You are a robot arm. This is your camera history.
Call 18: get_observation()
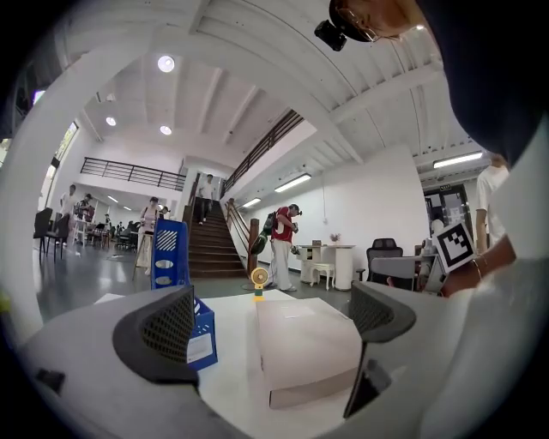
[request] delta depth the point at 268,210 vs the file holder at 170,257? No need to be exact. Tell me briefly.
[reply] It's 4.4m deeper.
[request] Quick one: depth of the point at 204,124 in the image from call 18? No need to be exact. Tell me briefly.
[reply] It's 5.3m away.
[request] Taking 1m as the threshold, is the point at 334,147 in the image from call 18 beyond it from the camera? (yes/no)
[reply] Yes
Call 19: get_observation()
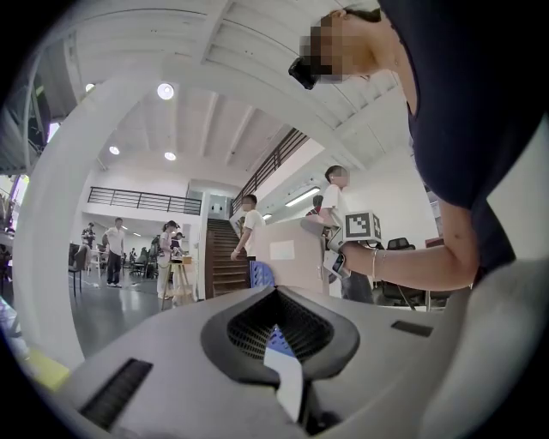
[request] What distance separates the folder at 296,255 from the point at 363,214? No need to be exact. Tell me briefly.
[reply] 0.2m
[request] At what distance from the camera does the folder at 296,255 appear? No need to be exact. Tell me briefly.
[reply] About 0.4m.
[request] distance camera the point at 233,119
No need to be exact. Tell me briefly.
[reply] 4.7m.
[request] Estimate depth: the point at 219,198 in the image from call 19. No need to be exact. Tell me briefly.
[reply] It's about 7.9m away.
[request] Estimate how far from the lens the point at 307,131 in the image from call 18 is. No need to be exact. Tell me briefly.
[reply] I'd say 1.8m.
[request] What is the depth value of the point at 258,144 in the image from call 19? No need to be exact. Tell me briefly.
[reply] Roughly 6.1m from the viewpoint.
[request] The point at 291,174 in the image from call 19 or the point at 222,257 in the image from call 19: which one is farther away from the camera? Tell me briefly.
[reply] The point at 222,257 in the image from call 19 sits farther back.
